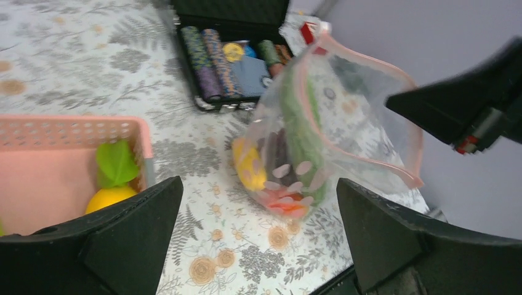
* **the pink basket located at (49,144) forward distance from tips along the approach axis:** 16 centimeters
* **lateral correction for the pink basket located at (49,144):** 29 centimeters left
